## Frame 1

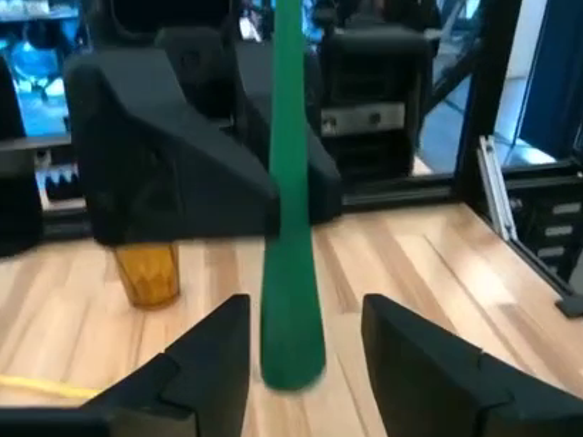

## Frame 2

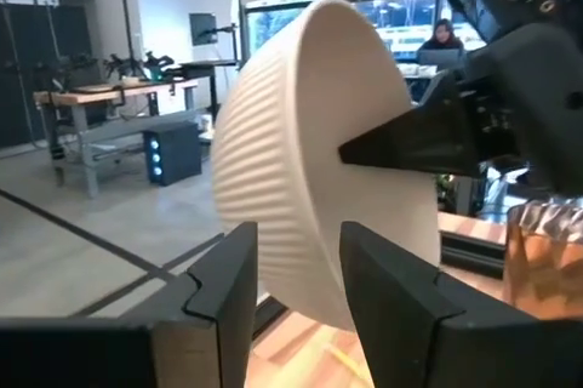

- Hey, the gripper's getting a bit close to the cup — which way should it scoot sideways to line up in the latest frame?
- right
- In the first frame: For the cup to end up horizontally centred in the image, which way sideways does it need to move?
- right
